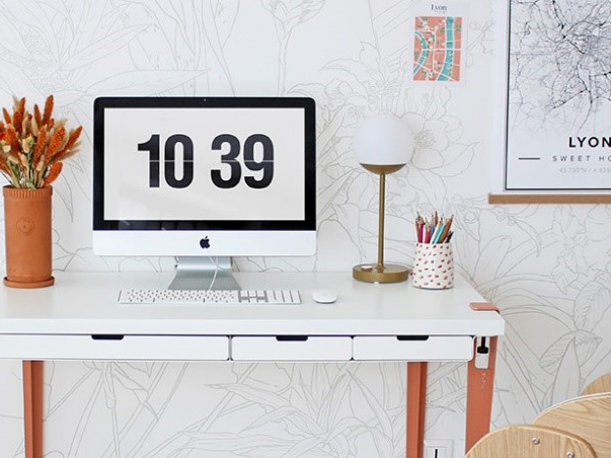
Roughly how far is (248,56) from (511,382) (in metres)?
1.12

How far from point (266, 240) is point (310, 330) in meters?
0.46

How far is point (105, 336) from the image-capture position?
104 inches

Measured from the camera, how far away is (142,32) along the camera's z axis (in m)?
3.13

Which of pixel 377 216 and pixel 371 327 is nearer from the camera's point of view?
pixel 371 327

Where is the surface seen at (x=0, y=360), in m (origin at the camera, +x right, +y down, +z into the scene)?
(-0.82, 0.35, 3.20)

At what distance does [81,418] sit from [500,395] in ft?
3.73

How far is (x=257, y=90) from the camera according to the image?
3.17 metres

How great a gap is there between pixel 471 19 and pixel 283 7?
487 millimetres

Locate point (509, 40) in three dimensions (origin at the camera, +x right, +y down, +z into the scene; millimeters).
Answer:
(522, -485, 3200)

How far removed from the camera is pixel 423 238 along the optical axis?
3063 mm

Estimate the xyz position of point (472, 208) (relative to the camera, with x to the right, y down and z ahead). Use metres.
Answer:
(0.44, -0.05, 3.25)

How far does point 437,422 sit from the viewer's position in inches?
130

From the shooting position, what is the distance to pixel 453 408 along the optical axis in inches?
131

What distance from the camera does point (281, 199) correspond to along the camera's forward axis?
10.1 ft

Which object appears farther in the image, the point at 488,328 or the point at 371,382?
the point at 371,382

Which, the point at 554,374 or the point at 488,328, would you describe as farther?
the point at 554,374

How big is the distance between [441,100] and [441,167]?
174 mm

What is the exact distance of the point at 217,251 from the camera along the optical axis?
121 inches

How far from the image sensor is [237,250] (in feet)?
10.1

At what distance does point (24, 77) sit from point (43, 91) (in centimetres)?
6
